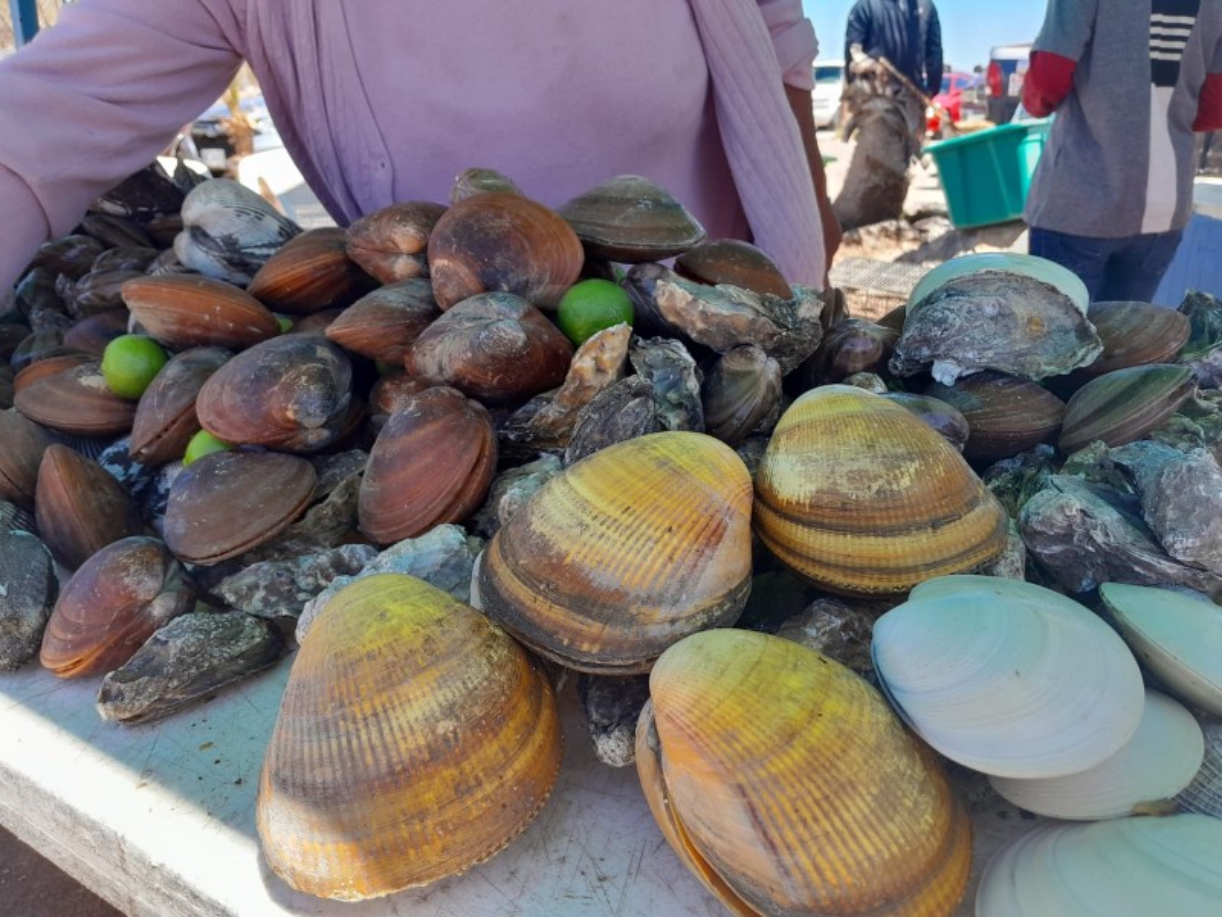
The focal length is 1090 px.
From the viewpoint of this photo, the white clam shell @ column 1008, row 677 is 41.5 cm away.
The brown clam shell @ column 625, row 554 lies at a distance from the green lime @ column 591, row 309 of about 19.1 cm.
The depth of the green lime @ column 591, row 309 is 60.2 cm.
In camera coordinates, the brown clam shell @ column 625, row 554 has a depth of 45.7 cm.
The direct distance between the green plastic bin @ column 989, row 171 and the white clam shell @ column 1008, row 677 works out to 245.0 cm.
